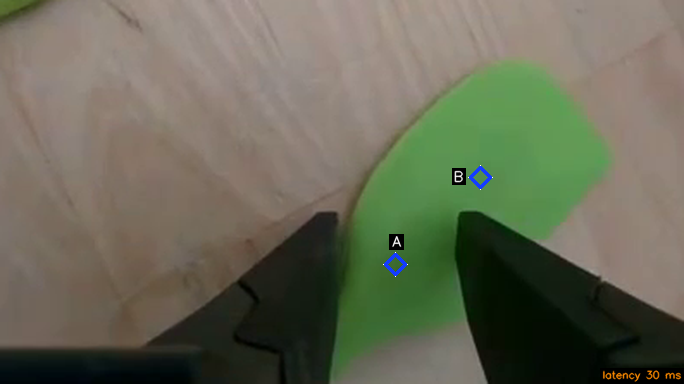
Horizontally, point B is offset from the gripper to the right.
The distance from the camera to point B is 4.7 in.
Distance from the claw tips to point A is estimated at 0.4 in.
